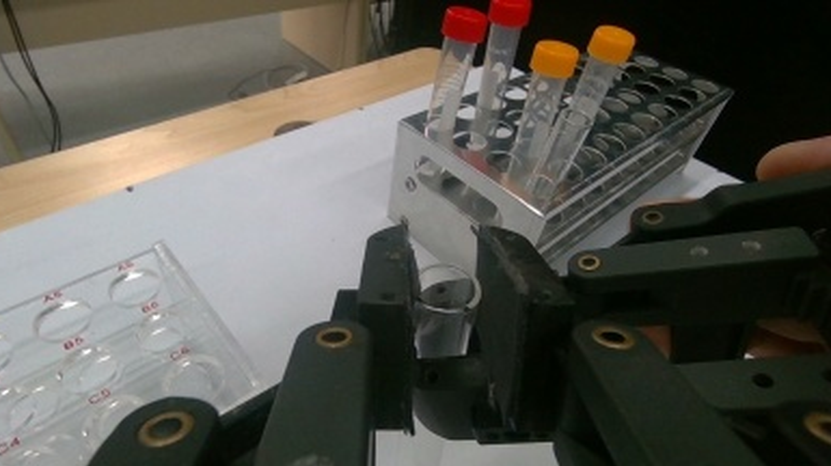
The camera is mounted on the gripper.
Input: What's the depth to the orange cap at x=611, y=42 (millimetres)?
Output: Roughly 237 millimetres.
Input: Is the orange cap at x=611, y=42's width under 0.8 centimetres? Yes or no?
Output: No.
